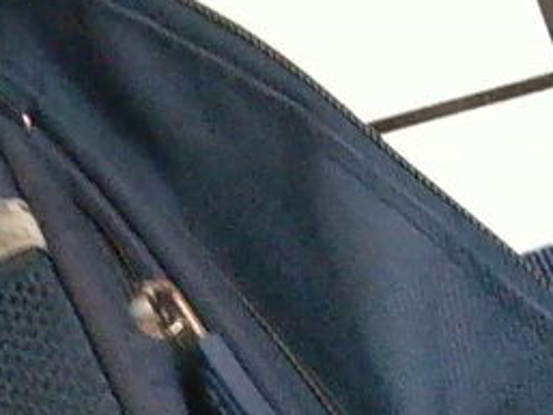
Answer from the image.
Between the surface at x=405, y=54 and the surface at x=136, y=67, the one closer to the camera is the surface at x=136, y=67.
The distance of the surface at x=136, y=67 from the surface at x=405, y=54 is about 0.06 metres.
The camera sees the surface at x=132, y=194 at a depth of 0.14 metres.
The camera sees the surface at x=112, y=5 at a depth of 0.15 metres.
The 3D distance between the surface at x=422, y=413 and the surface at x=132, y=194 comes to 0.06 metres.
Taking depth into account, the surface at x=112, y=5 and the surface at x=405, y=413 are 0.09 metres apart.
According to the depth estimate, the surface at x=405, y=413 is 0.14 metres from the camera.
